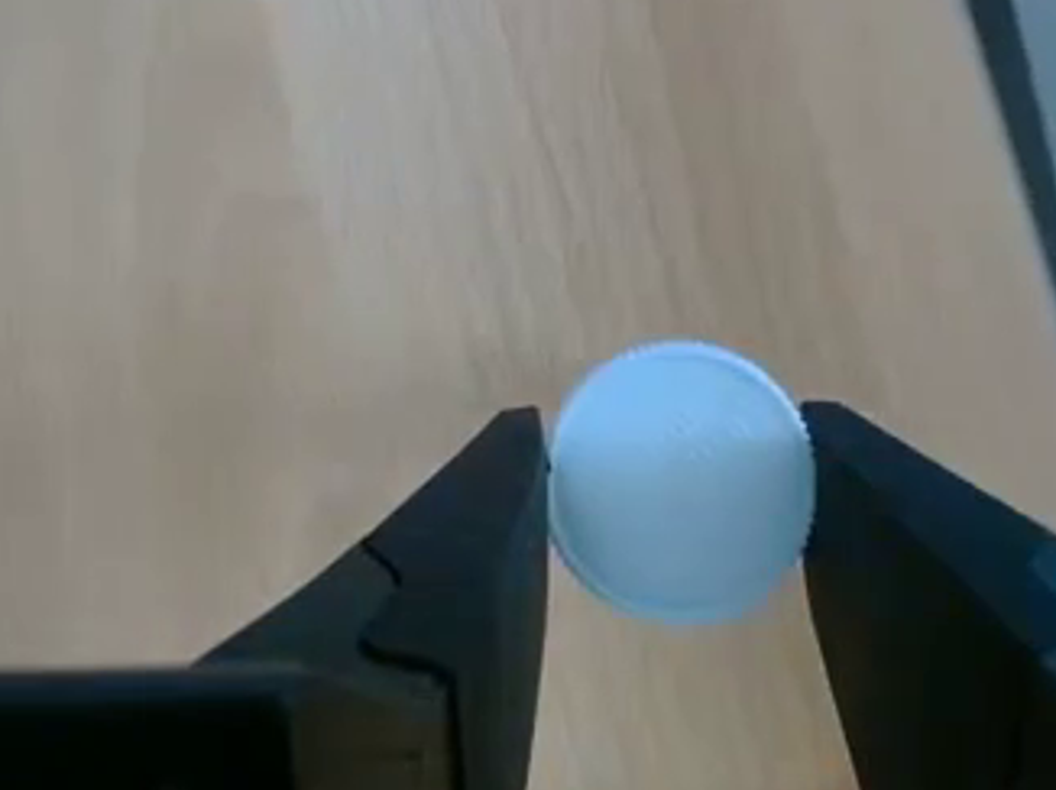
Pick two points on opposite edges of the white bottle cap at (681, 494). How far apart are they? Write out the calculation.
Actual size ≈ 2.7 cm
Edge pixels: (681, 341), (681, 623)
Size in pixels = 623 - 341 = 282 px
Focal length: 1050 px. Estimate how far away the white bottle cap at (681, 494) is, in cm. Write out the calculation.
Depth = focal length * actual size / size in pixels = 1050 * 2.7 / 282 = 10.1 cm
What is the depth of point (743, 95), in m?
0.178
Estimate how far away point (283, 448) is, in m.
0.175
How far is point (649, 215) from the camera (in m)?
0.177
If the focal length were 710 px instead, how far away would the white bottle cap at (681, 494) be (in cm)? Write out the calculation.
Depth = focal length * actual size / size in pixels = 710 * 2.7 / 282 = 6.8 cm
